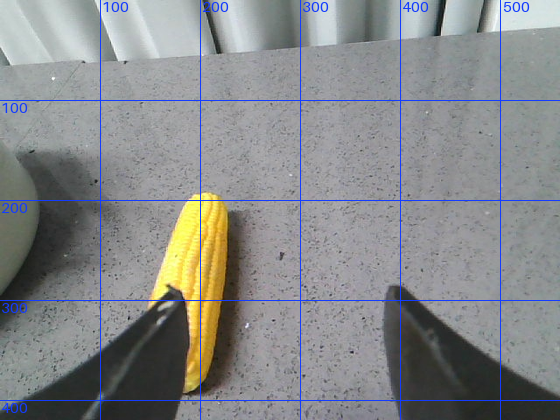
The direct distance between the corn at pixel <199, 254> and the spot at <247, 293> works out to 0.05 m.
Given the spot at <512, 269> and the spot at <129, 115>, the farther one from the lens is the spot at <129, 115>.
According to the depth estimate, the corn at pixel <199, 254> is 0.31 m from the camera.
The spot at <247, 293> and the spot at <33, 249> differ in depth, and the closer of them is the spot at <247, 293>.
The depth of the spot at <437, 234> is 0.35 m.
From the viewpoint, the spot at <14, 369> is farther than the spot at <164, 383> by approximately 0.22 m.
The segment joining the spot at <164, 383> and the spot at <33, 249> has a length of 0.36 m.
